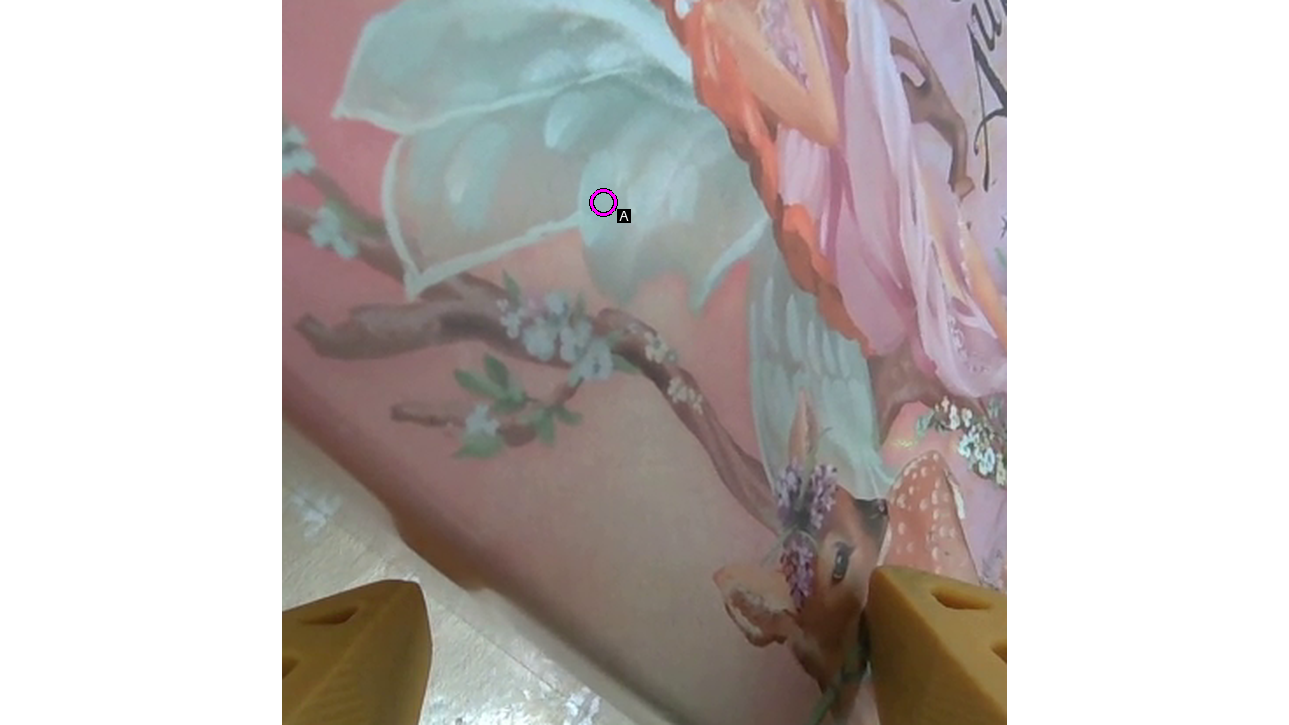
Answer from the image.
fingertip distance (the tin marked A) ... 5.7 cm
